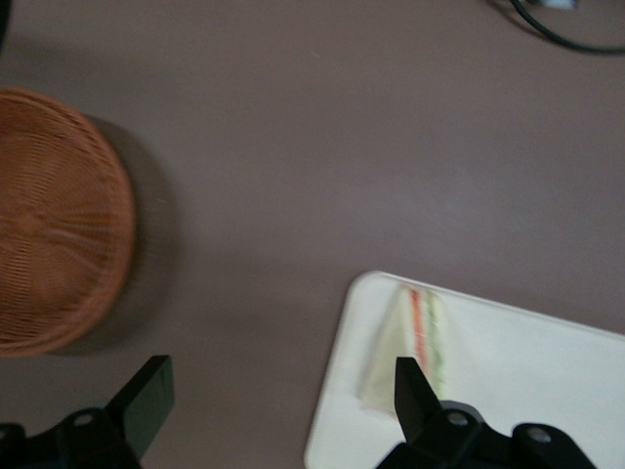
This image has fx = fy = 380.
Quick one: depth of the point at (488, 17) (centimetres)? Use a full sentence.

The point at (488, 17) lies at roughly 43.0 centimetres from the camera.

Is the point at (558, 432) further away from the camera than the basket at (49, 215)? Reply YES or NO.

NO

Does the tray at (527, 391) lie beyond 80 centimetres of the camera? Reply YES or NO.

NO

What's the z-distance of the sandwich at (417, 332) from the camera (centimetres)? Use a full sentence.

The distance between the lens and the sandwich at (417, 332) is 43.9 centimetres.

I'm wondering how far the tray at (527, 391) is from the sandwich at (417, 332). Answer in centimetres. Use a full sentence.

The sandwich at (417, 332) and the tray at (527, 391) are 14.4 centimetres apart.

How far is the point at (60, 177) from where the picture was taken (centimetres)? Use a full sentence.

The depth of the point at (60, 177) is 44.0 centimetres.

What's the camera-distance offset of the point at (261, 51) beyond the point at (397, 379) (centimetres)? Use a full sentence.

Measured from the camera, the point at (261, 51) sits behind the point at (397, 379) by 30.3 centimetres.

